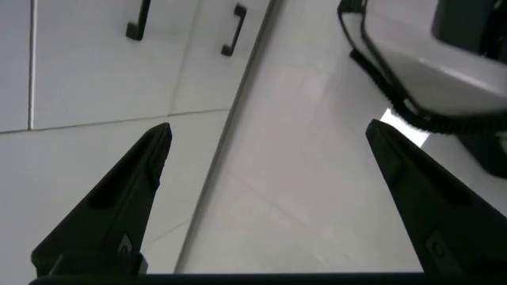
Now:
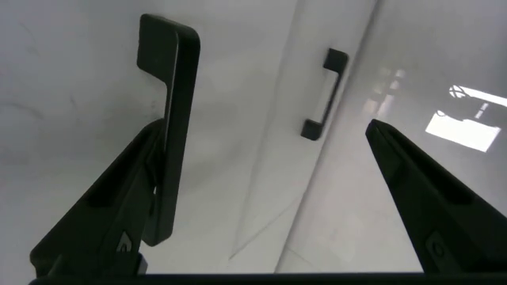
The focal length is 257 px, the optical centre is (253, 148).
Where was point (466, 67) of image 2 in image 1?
[337, 34]
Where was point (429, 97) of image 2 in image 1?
[317, 52]
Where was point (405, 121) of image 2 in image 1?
[303, 68]
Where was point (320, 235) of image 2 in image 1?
[248, 152]
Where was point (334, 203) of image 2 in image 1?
[259, 127]
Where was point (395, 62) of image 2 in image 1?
[300, 28]
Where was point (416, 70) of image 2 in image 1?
[311, 33]
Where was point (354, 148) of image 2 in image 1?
[273, 86]
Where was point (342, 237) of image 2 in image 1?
[262, 152]
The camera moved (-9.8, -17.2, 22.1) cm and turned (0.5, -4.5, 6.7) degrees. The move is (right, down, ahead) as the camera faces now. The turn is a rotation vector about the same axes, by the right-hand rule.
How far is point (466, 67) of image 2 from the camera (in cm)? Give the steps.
Same point in image 1: (337, 34)
Lens distortion: small
Without the rotation = (337, 34) rotated by (-0.5, 4.5, -6.7) degrees = (345, 23)
Disparity in x = 345 - 466 = -121 px
Pixels from centre = 345 - 253 = 92 px
Depth = (focal length × move right - pixels from centre × move ahead) / disparity = (257 × (-9.8) - 92 × 22.1) / (-121) = (-2518.6 - 2033.2) / (-121) = -4551.8 / (-121) = 37.6 cm
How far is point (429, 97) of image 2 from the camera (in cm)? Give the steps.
Same point in image 1: (317, 52)
Lens distortion: small
Without the rotation = (317, 52) rotated by (-0.5, 4.5, -6.7) degrees = (327, 44)
Disparity in x = 327 - 429 = -102 px
Pixels from centre = 327 - 253 = 74 px
Depth = (focal length × move right - pixels from centre × move ahead) / disparity = (257 × (-9.8) - 74 × 22.1) / (-102) = (-2518.6 - 1635.4) / (-102) = -4154 / (-102) = 40.7 cm
